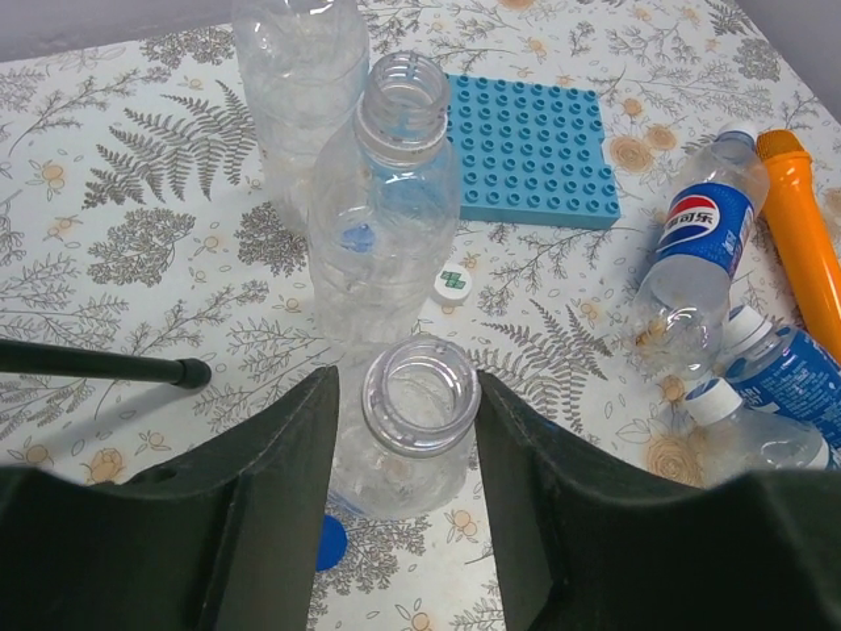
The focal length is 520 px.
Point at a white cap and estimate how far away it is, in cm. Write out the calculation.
Pixel: (714, 400)
Edges: (693, 416), (730, 387)
Apparent span = √((730 - 693)² + (416 - 387)²) = 47 px
Physical span ≈ 2.9 cm
Depth = focal length × physical span / apparent span = 520 × 2.9 / 47 = 32.1 cm
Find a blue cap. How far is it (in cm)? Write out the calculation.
Pixel: (334, 538)
Edges: (329, 568), (337, 519)
Apparent span = √((337 - 329)² + (568 - 519)²) = 50 px
Physical span ≈ 2.7 cm
Depth = focal length × physical span / apparent span = 520 × 2.7 / 50 = 28.1 cm
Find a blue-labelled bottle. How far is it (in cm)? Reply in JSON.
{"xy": [781, 371], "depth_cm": 32.7}
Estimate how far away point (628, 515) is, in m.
0.045
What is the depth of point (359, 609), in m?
0.289
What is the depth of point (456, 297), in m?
0.358
